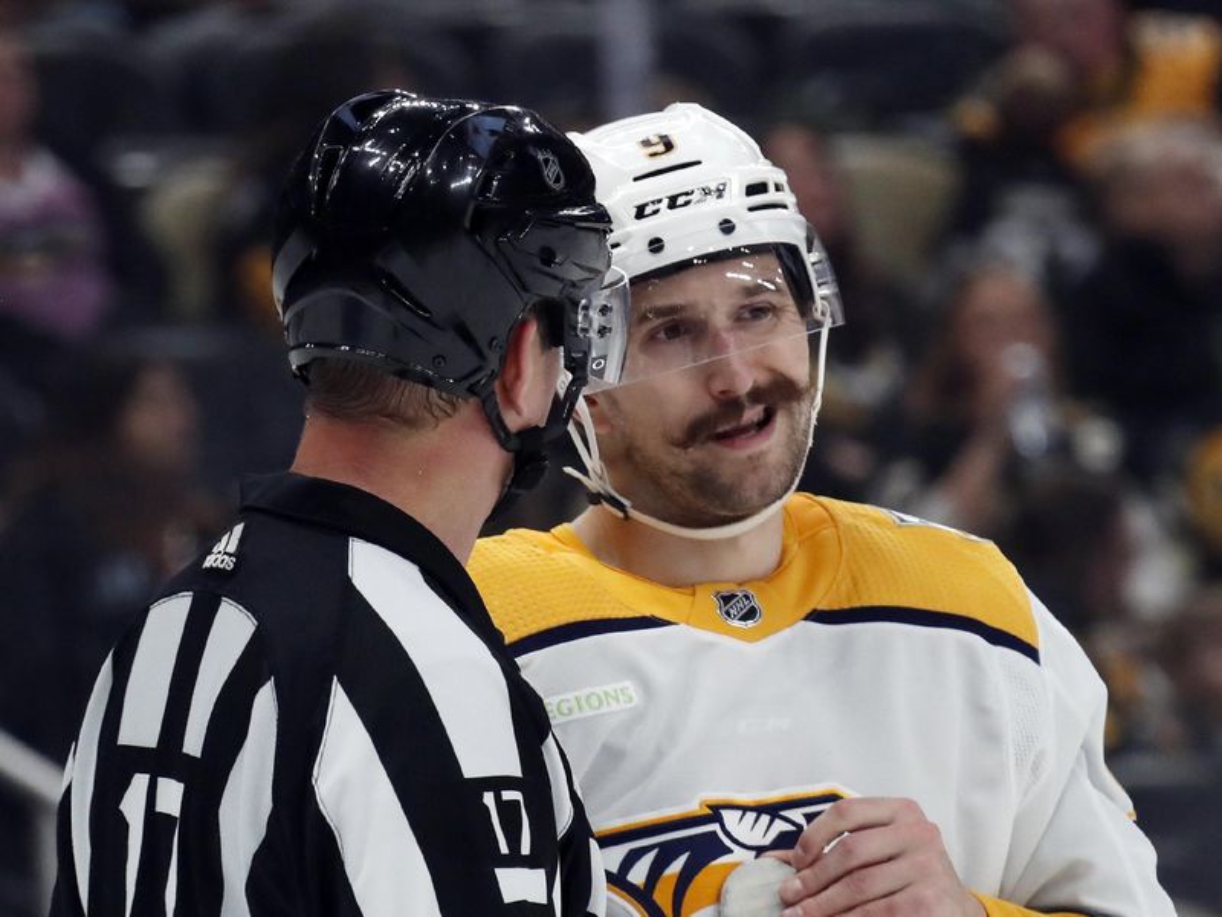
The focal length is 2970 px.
How far away does the black hockey helmet at pixel <437, 243> sit from the point where this was shot?
[a] 833 cm [b] 181 cm [c] 388 cm
=> b
Give the 3D distance separating the helmet chin strap at pixel <625, 506> and the black hockey helmet at pixel <437, 243>.
[a] 42 cm [b] 10 cm [c] 21 cm
=> a
Tell me the distance between the camera and the clear visor at pixel <711, 314>.
[a] 102 cm [b] 457 cm [c] 48 cm [d] 216 cm
=> d
